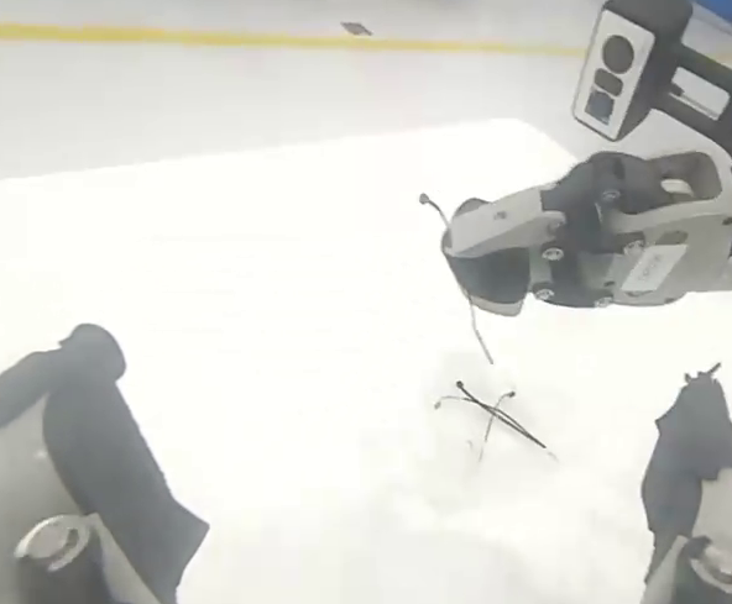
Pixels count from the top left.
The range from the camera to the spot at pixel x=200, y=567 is 12 in.
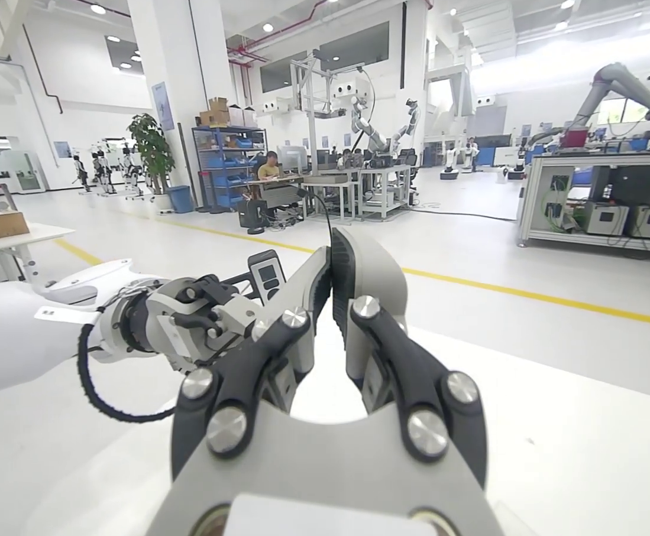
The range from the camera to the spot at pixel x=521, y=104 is 218 in.
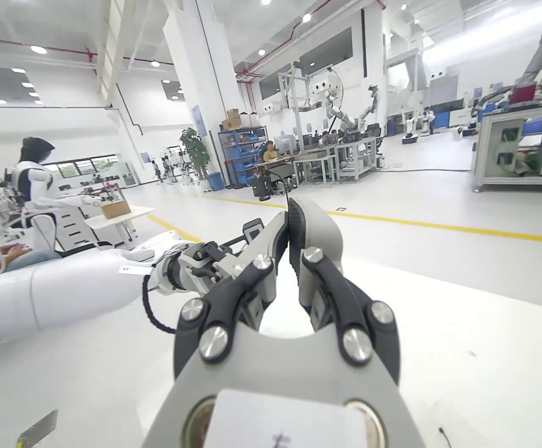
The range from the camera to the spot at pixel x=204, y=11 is 166 in.
